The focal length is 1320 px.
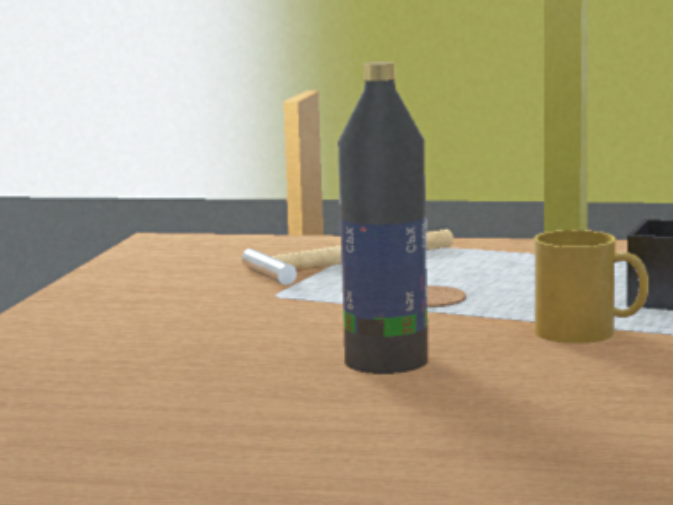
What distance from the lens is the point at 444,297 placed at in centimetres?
160.2

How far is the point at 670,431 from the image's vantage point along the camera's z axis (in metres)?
1.155

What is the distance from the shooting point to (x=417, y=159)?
1307 mm

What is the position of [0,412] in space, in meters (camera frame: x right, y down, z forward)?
(-0.318, 0.151, 1.269)

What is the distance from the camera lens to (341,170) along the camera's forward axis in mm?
1319

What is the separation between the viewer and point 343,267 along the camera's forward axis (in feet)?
4.411

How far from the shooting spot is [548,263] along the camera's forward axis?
1409 mm

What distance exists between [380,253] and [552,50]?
1.631m

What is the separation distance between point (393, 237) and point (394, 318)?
0.084 metres

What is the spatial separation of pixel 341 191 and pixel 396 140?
0.265 ft

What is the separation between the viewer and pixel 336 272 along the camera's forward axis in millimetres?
1759

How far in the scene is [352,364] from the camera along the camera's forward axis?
1.356 meters

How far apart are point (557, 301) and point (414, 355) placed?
0.179 meters

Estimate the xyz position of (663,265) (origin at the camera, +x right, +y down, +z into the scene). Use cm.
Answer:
(38.0, 1.6, 151.8)

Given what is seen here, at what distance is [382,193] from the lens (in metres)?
1.297

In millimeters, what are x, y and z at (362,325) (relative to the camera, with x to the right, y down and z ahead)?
(27, 74, 1334)

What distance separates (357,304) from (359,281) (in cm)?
2.4
